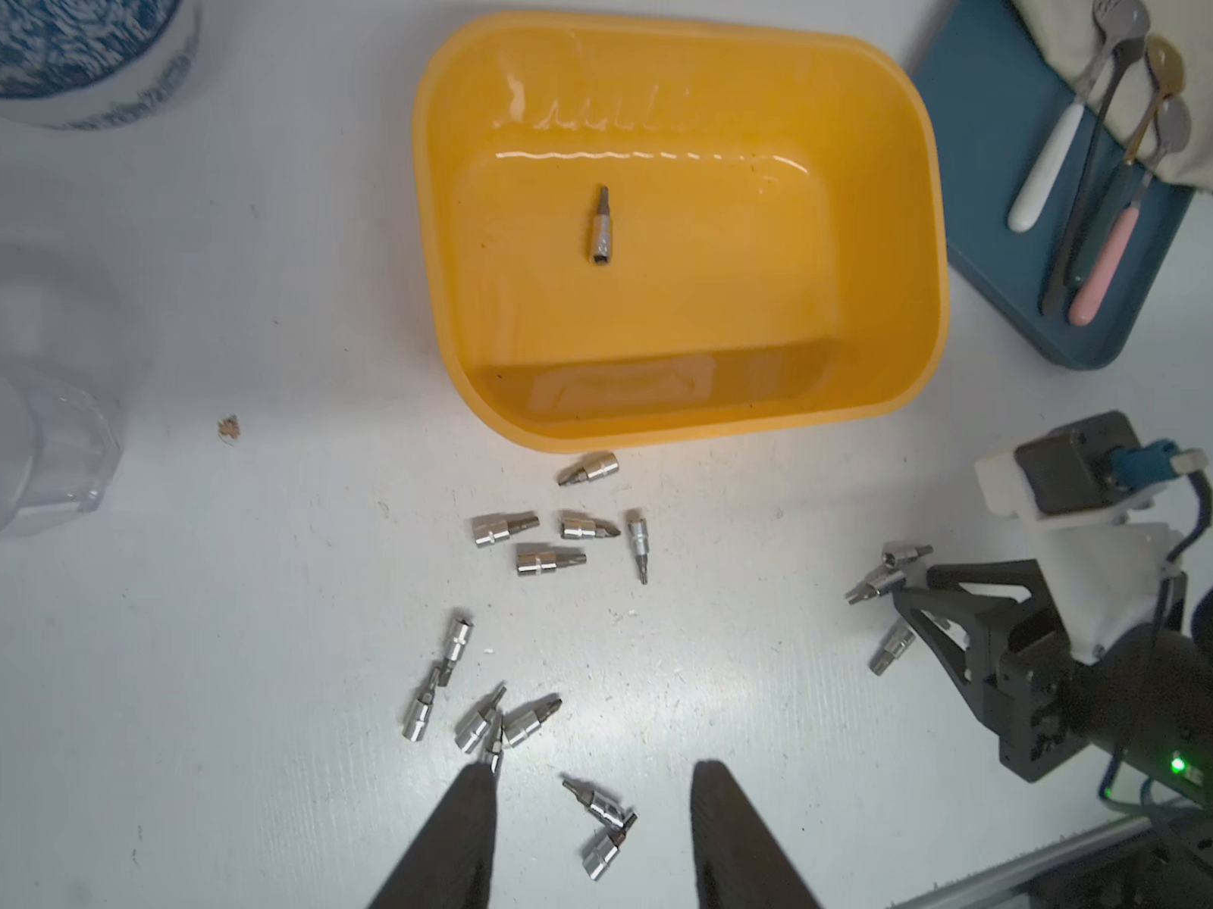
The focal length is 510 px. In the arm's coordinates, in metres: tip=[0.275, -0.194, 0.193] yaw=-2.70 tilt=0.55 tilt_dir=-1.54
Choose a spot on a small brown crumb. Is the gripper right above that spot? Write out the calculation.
Small brown crumb: at (227, 426)
Where the gripper would land: (466, 582)
Offset right in the picture ≈ -0.112 m
Offset up in the picture ≈ 0.074 m
Picture right, in the arm's axes = (cos(yaw), sin(yaw)) = (cos(-2.70), sin(-2.70)) = (-0.904, -0.427)
Picture up, in the arm's axes = (-sin(yaw), cos(yaw)) = (0.427, -0.904)
Move = offset right * picture right + offset up * picture up = -0.112 * (-0.904, -0.427) + 0.074 * (0.427, -0.904) = (0.133, -0.019) m
New position = tip + move = (0.275, -0.194) + (0.133, -0.019) = (0.408, -0.213) m
Length of the move = sqrt(0.133^2 + (-0.019)^2) = 0.134 m
Lined up (within 0.02 m)? 0.134 >= 0.02, so no
